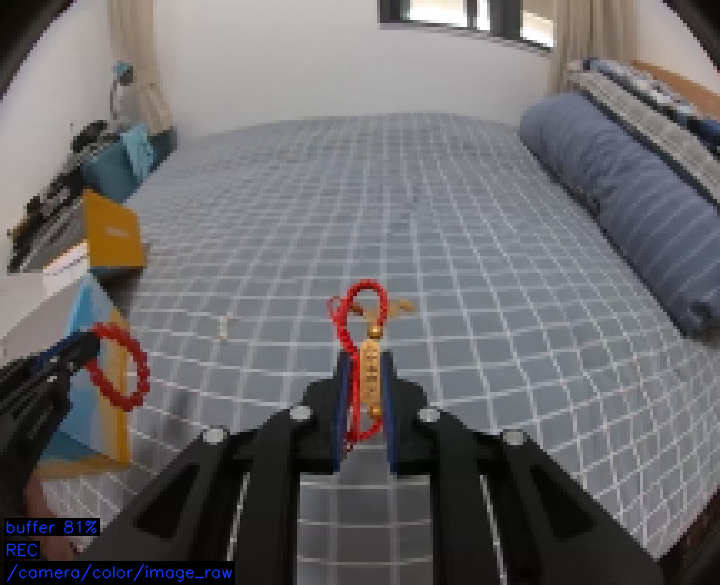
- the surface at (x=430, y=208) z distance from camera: 52.2 cm.
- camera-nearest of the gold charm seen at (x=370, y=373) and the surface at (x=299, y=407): The surface at (x=299, y=407).
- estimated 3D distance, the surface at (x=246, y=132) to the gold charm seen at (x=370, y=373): 114.1 cm.
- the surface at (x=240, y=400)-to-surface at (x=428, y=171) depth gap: 40.9 cm.
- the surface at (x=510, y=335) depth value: 29.5 cm.
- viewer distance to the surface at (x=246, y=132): 89.5 cm.
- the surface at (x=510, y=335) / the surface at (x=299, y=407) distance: 28.7 cm.
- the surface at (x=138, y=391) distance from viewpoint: 17.2 cm.
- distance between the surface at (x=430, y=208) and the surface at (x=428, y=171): 20.1 cm.
